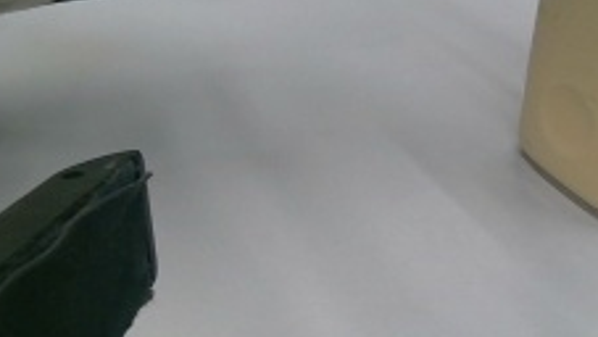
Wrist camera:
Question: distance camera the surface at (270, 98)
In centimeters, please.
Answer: 35.9 centimeters

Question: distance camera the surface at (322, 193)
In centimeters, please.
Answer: 28.2 centimeters

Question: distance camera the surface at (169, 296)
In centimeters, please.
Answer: 24.0 centimeters

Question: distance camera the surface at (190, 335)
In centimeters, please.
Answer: 22.3 centimeters

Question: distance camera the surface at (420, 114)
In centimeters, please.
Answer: 33.4 centimeters

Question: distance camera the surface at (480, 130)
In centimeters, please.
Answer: 31.6 centimeters

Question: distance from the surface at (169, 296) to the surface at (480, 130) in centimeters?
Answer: 18.6 centimeters

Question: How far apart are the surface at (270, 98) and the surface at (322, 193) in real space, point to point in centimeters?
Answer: 9.9 centimeters

